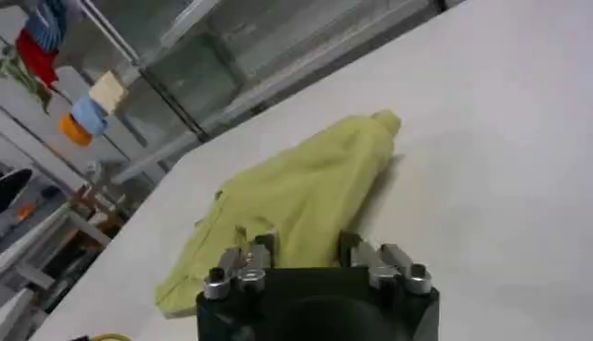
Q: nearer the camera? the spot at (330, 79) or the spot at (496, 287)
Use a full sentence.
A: Of the spot at (330, 79) and the spot at (496, 287), the shallower in depth is the spot at (496, 287).
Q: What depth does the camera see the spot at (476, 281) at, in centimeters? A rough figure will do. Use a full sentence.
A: The estimated depth of the spot at (476, 281) from the camera is 17 cm.
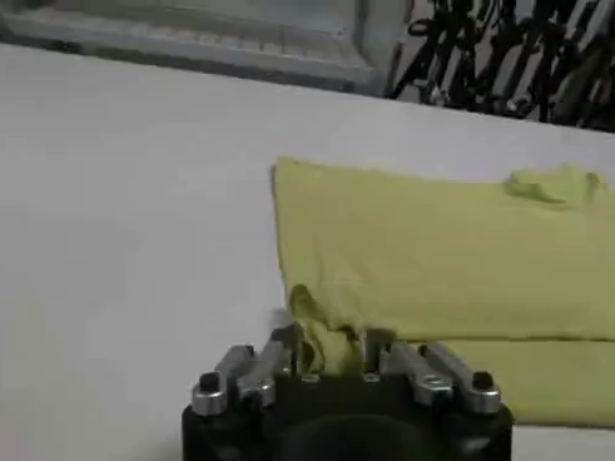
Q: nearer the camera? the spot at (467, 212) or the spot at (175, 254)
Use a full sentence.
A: Of the spot at (467, 212) and the spot at (175, 254), the shallower in depth is the spot at (175, 254).
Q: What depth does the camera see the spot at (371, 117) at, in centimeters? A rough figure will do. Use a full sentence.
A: The estimated depth of the spot at (371, 117) from the camera is 60 cm.
